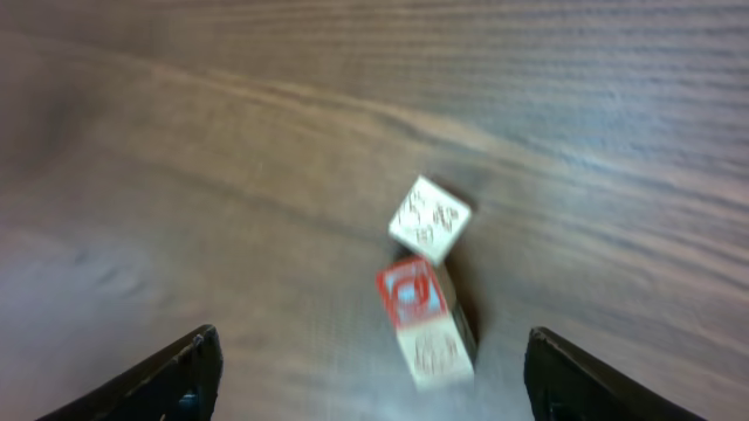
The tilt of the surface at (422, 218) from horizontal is 5 degrees.
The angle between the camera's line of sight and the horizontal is 71 degrees.
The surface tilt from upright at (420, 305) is 89 degrees.
